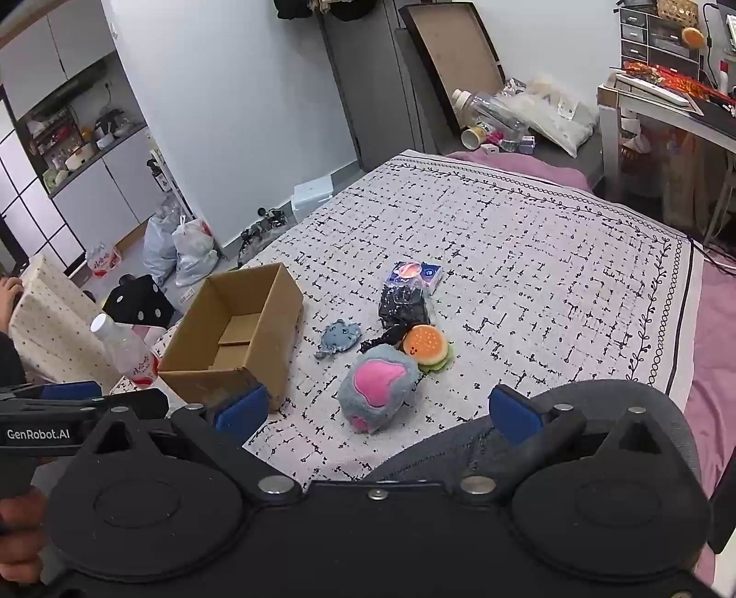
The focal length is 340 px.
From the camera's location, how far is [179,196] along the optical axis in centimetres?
146.8

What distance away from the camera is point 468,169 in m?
0.70

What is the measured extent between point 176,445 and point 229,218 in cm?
162.4

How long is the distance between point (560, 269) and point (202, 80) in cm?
151.6

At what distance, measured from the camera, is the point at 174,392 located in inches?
17.12

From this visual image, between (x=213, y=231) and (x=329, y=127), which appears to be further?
(x=329, y=127)

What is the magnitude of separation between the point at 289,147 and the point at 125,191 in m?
1.44

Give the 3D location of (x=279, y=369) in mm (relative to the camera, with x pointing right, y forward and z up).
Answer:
(-127, 425, -86)

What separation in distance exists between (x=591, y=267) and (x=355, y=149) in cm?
164.6

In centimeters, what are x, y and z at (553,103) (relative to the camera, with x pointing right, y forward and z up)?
(54.3, 82.9, 61.7)

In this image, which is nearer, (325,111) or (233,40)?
(233,40)

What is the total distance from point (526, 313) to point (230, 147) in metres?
1.45

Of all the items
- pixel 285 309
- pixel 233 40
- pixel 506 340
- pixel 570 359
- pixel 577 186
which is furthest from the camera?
pixel 233 40

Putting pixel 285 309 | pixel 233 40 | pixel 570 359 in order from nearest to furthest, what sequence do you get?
1. pixel 570 359
2. pixel 285 309
3. pixel 233 40

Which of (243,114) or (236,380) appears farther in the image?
(243,114)

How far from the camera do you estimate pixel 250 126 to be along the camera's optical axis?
4.439ft

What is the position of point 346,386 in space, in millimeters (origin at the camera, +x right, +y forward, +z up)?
(-33, 346, -86)

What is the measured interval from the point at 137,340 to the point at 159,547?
454 mm

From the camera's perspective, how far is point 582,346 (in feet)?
1.20

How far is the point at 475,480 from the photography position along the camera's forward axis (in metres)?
0.06

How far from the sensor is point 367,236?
635 millimetres

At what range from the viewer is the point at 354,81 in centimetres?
143.6

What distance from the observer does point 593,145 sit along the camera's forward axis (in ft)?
2.51
